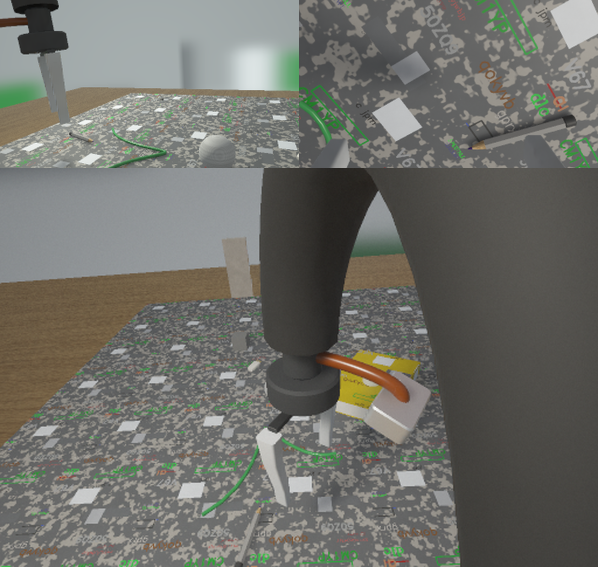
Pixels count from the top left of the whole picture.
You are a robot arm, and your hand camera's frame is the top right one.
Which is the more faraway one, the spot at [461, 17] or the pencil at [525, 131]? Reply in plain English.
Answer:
That would be the pencil at [525, 131].
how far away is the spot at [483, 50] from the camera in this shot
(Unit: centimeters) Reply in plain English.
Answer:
23 cm from the camera.
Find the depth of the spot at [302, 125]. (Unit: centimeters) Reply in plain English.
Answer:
About 26 cm.
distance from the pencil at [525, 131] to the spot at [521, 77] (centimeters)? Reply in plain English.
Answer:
5 cm
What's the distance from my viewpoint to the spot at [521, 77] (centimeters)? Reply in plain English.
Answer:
That's 24 cm.
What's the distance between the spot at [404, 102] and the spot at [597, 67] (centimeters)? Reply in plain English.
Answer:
Best guess: 16 cm.
